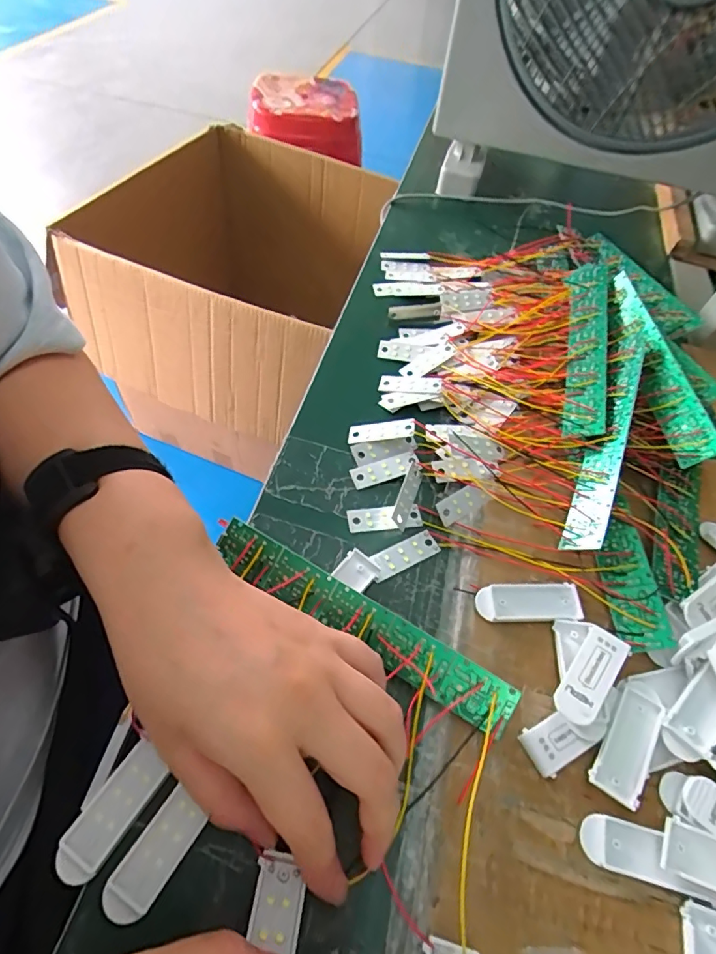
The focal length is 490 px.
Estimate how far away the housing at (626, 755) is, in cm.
23.6
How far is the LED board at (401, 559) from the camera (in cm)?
29.5
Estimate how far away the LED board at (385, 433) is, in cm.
34.1
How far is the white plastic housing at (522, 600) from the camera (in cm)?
27.6
